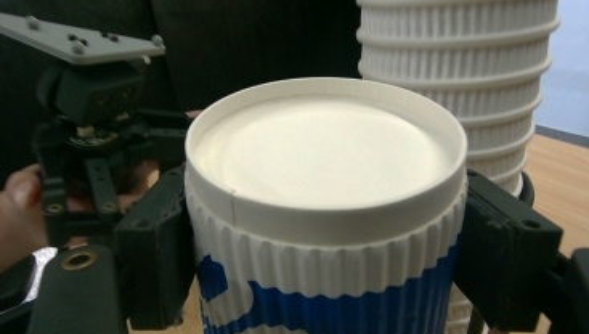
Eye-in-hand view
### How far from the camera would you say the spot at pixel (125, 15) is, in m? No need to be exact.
Roughly 1.02 metres.

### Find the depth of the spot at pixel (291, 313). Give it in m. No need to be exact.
Maybe 0.06 metres.

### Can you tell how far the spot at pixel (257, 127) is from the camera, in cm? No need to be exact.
Roughly 8 centimetres from the viewpoint.

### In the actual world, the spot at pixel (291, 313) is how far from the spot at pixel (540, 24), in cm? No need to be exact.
Estimated: 13 centimetres.

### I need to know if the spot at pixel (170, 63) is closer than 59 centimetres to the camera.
nope

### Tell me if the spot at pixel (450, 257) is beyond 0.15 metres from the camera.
nope

